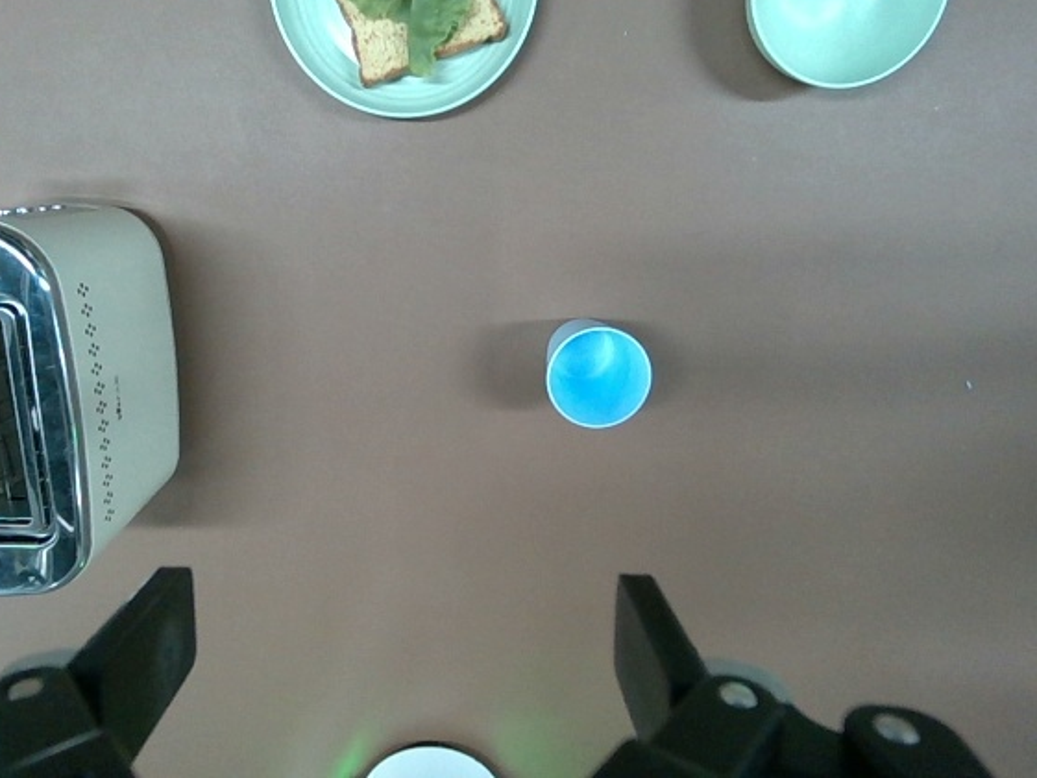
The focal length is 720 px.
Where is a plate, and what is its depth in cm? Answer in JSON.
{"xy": [311, 24], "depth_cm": 54.3}
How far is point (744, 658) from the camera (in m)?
0.68
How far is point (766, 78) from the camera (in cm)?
55.5
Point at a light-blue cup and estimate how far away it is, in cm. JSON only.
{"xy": [599, 370], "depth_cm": 59.1}
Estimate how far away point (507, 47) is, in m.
0.54
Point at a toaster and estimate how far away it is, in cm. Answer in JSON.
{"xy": [32, 305], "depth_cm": 42.7}
